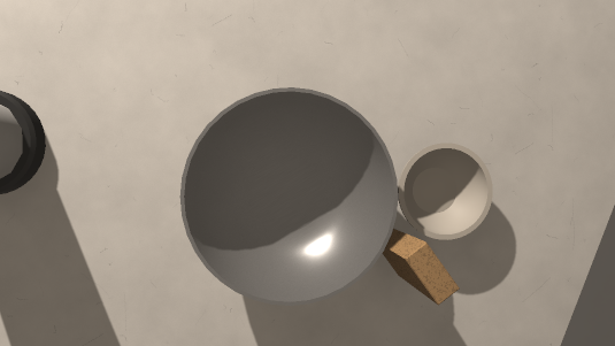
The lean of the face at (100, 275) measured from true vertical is 90 degrees.
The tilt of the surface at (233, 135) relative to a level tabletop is 56 degrees.
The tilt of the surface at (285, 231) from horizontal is 7 degrees.
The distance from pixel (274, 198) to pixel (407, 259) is 136 millimetres.
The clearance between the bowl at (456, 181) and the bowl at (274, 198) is 18 millimetres.
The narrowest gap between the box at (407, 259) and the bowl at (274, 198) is 5 millimetres.
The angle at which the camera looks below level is 84 degrees.
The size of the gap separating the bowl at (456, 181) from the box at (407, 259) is 11 millimetres.
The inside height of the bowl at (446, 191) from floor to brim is 26 millimetres.
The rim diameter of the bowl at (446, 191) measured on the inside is 75 millimetres.
